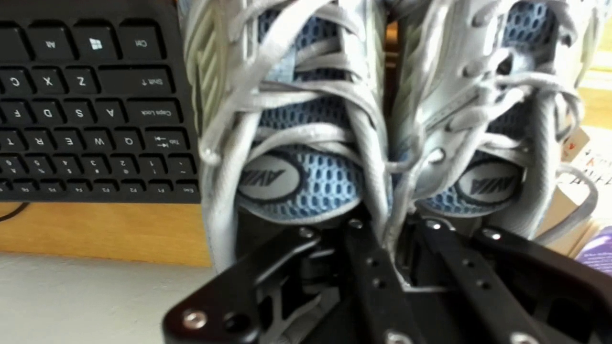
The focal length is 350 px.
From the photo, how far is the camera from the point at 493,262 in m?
0.11

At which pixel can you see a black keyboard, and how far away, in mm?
(96, 110), 206 mm

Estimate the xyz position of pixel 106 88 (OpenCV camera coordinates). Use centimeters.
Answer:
(-11.2, -4.7, 19.4)

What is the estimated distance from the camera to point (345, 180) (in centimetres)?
12.3

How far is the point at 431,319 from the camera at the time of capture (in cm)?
8.5

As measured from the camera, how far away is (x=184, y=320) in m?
0.08

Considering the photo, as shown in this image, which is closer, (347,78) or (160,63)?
(347,78)

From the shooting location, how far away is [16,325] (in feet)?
1.02

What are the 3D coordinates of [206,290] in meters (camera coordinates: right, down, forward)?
(-0.027, 0.031, 0.093)

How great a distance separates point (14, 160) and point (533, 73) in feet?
0.94

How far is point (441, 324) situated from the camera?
0.08 meters

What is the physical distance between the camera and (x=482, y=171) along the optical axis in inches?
5.26

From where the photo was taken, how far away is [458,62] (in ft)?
0.38

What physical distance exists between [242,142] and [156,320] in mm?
287

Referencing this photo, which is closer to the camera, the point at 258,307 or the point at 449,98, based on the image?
the point at 258,307

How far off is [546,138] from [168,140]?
19.1 centimetres

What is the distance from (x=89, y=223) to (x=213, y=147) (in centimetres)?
24.2

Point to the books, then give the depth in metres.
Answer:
(597, 251), 0.228 metres

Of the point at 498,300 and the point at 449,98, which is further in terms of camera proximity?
the point at 449,98

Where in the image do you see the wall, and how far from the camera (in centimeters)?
(96, 301), 33.2 centimeters
